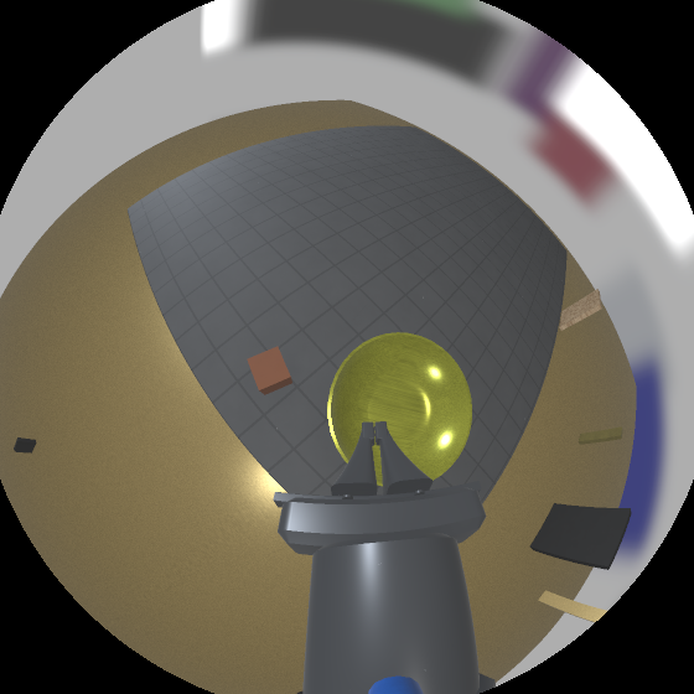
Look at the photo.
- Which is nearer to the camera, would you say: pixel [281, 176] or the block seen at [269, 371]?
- The block seen at [269, 371]
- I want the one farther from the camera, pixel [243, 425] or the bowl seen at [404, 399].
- The bowl seen at [404, 399]
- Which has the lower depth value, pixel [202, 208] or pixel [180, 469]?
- Pixel [202, 208]
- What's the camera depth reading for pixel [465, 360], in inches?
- About 12.1 inches
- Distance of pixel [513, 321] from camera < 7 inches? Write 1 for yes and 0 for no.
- 0
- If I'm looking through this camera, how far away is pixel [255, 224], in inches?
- About 12.7 inches
